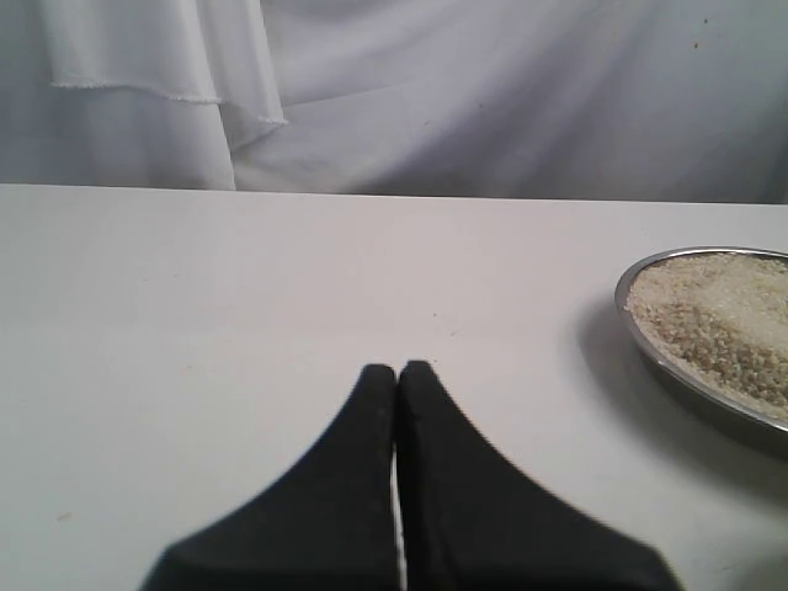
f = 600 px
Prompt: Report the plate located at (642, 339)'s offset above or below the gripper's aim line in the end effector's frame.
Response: Go 10.1 cm down.

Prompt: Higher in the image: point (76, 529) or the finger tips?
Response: In the image, the finger tips appear higher than point (76, 529).

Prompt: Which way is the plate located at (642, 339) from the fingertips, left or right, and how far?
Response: About 15.2 cm to the right, I think.

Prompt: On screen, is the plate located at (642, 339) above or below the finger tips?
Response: In the shot, the plate located at (642, 339) is above the finger tips.

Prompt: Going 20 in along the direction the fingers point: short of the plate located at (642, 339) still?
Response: No.

